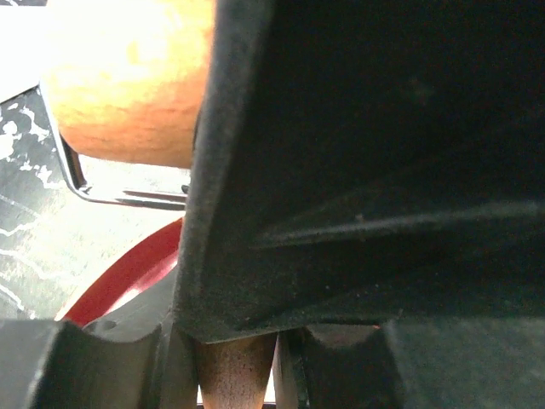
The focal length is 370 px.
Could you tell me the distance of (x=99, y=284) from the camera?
16.5 cm

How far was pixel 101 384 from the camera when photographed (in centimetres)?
4.2

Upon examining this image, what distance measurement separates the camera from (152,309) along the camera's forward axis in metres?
0.08

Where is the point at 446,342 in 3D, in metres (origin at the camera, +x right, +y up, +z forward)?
(0.015, -0.012, 0.033)

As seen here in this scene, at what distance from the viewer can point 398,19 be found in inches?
1.23

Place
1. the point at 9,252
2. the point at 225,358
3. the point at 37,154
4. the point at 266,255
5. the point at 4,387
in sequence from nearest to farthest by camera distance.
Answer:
1. the point at 4,387
2. the point at 266,255
3. the point at 225,358
4. the point at 9,252
5. the point at 37,154

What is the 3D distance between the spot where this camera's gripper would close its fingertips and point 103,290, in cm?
7.2

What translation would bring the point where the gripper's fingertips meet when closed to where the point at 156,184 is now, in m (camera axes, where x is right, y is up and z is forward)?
(-0.054, 0.031, 0.063)

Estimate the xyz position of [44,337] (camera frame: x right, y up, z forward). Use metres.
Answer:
(-0.020, -0.012, 0.031)

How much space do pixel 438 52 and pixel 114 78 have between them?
3.8 centimetres

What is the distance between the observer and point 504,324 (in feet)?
0.12

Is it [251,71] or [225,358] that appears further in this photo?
[225,358]

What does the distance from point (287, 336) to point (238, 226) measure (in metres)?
0.04

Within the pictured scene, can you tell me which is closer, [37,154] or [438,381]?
[438,381]

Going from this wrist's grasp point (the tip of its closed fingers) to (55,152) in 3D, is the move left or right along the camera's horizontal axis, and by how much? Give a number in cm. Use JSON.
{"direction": "left", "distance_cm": 11.1}

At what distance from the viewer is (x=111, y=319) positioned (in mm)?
70

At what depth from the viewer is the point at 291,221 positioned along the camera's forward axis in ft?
0.15

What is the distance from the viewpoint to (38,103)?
0.697 feet

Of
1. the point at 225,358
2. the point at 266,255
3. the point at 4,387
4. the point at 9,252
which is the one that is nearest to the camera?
the point at 4,387

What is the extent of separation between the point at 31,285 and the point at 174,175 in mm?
95

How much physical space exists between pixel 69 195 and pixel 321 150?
0.20 m

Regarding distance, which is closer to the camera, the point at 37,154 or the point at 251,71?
the point at 251,71

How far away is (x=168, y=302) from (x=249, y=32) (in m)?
0.07

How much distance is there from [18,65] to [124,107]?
0.23m

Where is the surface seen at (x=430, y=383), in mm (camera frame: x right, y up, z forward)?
(13, -15, 31)

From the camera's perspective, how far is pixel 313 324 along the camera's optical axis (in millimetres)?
64

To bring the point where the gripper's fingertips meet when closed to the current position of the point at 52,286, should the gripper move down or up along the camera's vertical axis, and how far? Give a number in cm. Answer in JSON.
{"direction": "down", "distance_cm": 2.2}
